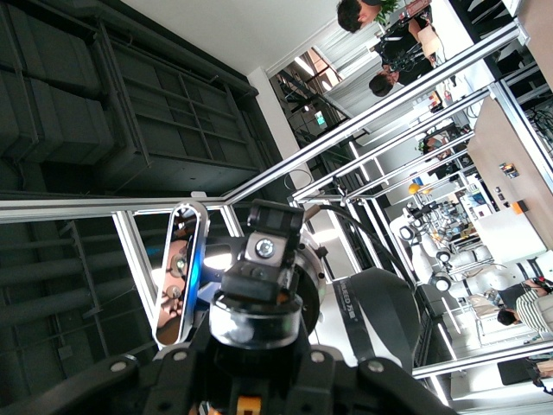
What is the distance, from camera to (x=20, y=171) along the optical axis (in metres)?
2.722

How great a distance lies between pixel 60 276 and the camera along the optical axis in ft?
8.318

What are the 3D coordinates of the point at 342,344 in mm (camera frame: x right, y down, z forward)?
(53, 113, 278)

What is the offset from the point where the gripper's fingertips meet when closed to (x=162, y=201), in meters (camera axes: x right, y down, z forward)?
(-0.384, -0.083, 0.966)

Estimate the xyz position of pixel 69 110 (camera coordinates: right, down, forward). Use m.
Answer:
(-1.875, -0.884, 2.969)

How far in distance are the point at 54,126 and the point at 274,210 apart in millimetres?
3275

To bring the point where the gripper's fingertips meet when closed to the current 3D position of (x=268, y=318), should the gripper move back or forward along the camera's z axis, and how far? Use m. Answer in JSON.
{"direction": "back", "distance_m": 0.036}

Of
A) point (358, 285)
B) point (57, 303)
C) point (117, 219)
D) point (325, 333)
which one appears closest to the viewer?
point (325, 333)

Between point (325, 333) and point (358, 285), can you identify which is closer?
point (325, 333)

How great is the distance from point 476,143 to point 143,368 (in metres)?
3.178

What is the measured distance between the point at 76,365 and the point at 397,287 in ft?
9.401

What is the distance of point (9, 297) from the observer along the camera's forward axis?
2.263 metres

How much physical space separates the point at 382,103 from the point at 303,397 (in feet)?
3.745

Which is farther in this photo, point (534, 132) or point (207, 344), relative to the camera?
point (534, 132)

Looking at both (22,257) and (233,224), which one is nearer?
(233,224)

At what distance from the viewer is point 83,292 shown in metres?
2.584

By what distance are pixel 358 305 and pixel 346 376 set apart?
189mm

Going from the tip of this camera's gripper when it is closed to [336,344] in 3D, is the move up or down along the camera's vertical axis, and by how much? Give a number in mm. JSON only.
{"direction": "down", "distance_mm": 53}

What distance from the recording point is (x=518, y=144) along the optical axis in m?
1.579

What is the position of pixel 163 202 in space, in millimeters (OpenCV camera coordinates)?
(-391, -21, 1134)

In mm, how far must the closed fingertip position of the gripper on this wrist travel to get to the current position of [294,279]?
32

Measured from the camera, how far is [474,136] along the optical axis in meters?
2.643

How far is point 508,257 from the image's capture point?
210.1 cm

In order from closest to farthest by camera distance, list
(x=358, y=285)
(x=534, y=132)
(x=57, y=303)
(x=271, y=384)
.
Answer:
(x=271, y=384)
(x=358, y=285)
(x=534, y=132)
(x=57, y=303)

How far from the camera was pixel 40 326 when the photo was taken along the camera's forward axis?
234.7cm

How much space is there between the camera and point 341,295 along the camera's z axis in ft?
0.988

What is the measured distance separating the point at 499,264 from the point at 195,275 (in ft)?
8.171
